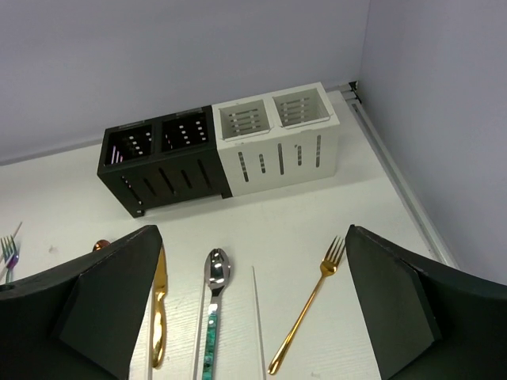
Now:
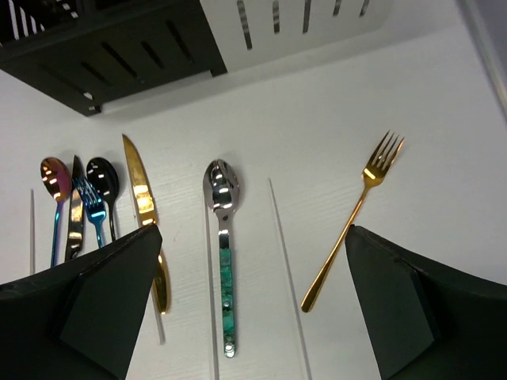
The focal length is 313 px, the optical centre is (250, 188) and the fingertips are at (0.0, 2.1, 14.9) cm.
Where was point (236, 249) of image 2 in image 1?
[222, 319]
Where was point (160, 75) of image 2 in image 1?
[188, 193]
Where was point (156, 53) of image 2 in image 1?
[188, 178]
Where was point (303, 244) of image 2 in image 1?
[274, 317]
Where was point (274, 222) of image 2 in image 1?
[253, 299]
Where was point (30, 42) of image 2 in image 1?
[120, 165]
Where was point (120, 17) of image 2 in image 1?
[173, 155]
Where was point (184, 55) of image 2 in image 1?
[206, 182]
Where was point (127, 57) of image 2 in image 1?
[171, 178]
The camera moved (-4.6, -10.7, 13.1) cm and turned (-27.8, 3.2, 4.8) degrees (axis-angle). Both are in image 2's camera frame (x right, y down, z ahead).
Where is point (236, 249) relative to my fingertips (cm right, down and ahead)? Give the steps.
In image 1: (222, 319)
Lens distortion: small
With the camera's turn undone = (222, 319) rotated by (27.8, -3.2, -4.8) degrees = (211, 163)
Shift in y = 163 - 249 = -86 px
Pixels from centre = 163 - 188 = -25 px
Depth = (focal length · move down - pixels from centre · move ahead) / shift = (313 · (-10.7) - (-25) · 13.1) / (-86) = (-3349.1 - (-327.5)) / (-86) = -3021.6 / (-86) = 35.1 cm
Right of the camera = (x - centre x) · depth / focal length = (236 - 250) · 35.1 / 313 = -1.6 cm
Down from the camera = (y - centre y) · depth / focal length = (249 - 188) · 35.1 / 313 = 6.8 cm
Offset = (right, down, depth) - fingertips = (-1.6, 6.8, 35.1) - (0.0, 2.1, 14.9) = (-1.6, 4.7, 20.2) cm
Between the fingers? no
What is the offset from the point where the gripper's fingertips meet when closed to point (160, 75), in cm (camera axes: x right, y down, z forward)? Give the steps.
In image 1: (188, 193)
Lens distortion: small
With the camera's turn undone = (188, 193) rotated by (27.8, -3.2, -4.8) degrees = (155, 36)
Shift in y = 36 - 75 = -39 px
Pixels from centre = 36 - 188 = -152 px
Depth = (focal length · move down - pixels from centre · move ahead) / shift = (313 · (-10.7) - (-152) · 13.1) / (-39) = (-3349.1 - (-1991.2)) / (-39) = -1357.9 / (-39) = 34.8 cm
Right of the camera = (x - centre x) · depth / focal length = (160 - 250) · 34.8 / 313 = -10.0 cm
Down from the camera = (y - centre y) · depth / focal length = (75 - 188) · 34.8 / 313 = -12.6 cm
Offset = (right, down, depth) - fingertips = (-10.0, -12.6, 34.8) - (0.0, 2.1, 14.9) = (-10.0, -14.7, 19.9) cm
Between the fingers? no
